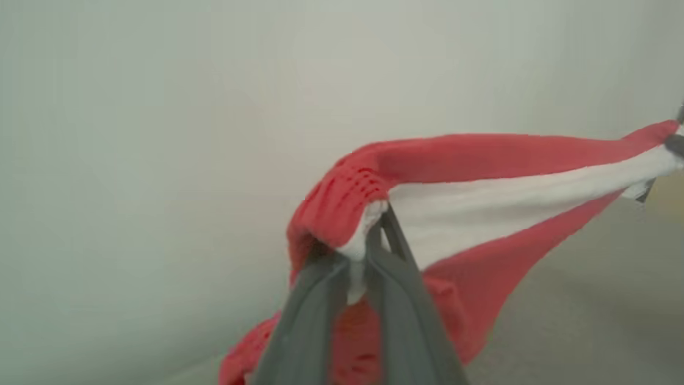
[request] How far into the scene is the pale wall at 176,65, counting from the camera in cm?
[reply] 28.9
[request] What is the distance between the camera and the point at 577,344 in cm?
[reply] 29.4
[request] Hey, which is nearer the camera, the point at 552,292 or the point at 47,191?
[reply] point at 47,191
